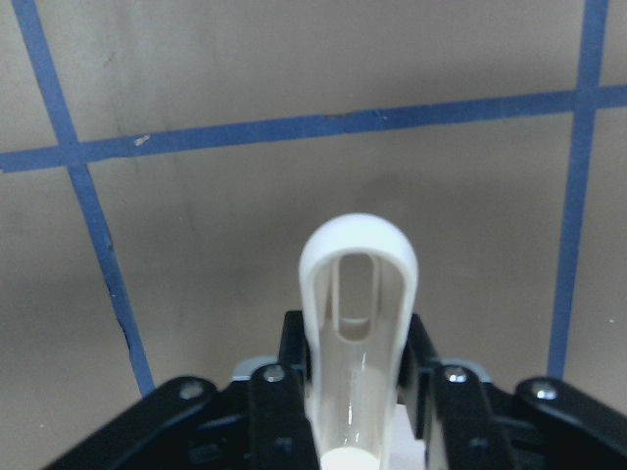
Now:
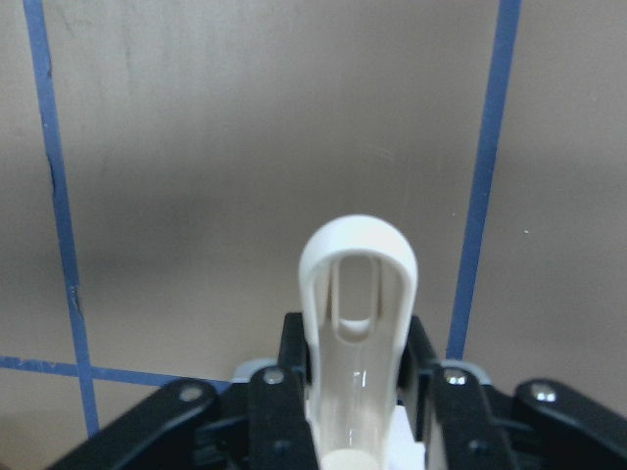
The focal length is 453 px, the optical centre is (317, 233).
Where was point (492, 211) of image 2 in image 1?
[579, 315]
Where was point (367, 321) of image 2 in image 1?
moved
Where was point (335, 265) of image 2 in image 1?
moved
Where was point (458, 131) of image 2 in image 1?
[538, 247]
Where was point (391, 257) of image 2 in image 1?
moved
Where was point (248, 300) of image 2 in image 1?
hidden
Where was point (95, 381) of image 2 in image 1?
out of view
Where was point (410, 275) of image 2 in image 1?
moved
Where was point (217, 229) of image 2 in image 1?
hidden
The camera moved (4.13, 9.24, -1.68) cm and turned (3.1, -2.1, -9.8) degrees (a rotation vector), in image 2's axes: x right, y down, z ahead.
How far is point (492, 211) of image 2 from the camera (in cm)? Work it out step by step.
Same point in image 1: (579, 315)
Lens distortion: small
Without the rotation = (579, 315) rotated by (-3.1, 2.1, 9.8) degrees = (585, 389)
Shift in y = 389 - 211 = 178 px
Pixels from centre = 389 - 233 = 156 px
Depth = (focal length · move down - pixels from centre · move ahead) / shift = (453 · 9.24 - 156 · (-1.68)) / 178 = (4185.72 - (-262.08)) / 178 = 4447.8 / 178 = 25.0 cm
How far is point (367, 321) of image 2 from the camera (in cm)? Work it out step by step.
Same point in image 1: it moved, so can't triangulate
Depth by eye ≈ 15.3 cm
